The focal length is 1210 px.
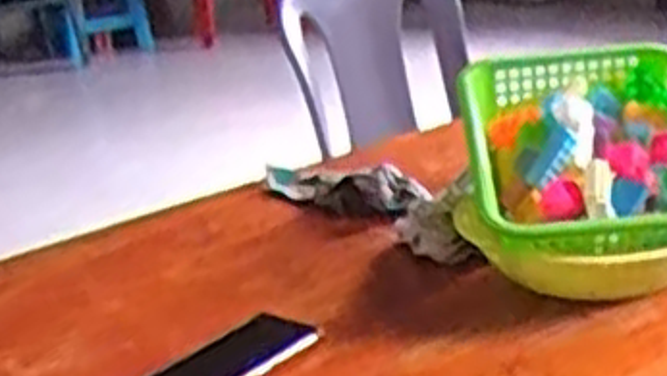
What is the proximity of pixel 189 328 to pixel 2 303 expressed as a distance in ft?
0.694

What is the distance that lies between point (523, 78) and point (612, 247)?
0.288 meters

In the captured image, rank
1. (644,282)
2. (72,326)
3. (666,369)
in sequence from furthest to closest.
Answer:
(72,326) > (644,282) > (666,369)

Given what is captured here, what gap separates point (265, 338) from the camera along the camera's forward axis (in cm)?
104.3

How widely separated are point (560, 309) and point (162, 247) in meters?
0.445

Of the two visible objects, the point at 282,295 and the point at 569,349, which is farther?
the point at 282,295

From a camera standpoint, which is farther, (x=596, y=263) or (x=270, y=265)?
(x=270, y=265)

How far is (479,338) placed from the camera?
3.381 ft

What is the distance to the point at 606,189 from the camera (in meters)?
1.067

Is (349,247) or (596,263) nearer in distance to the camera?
(596,263)

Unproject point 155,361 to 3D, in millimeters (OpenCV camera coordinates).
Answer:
(-158, 154, 1075)

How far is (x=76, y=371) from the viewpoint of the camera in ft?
3.419

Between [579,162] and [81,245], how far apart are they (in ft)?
1.879

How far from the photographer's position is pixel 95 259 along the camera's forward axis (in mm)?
1285

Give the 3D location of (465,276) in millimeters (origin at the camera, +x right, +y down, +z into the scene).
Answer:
(127, 85, 1159)

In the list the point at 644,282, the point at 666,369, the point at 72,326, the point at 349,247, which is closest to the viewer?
the point at 666,369

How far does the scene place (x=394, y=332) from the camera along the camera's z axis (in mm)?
1036

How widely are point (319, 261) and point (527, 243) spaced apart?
0.838ft

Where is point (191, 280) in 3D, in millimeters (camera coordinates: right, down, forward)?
(-146, 95, 1250)

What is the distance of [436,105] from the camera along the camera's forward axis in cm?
244.5

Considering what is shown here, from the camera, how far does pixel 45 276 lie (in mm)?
1242

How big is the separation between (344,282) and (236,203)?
0.283 meters

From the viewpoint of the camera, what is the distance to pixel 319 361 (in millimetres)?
1011
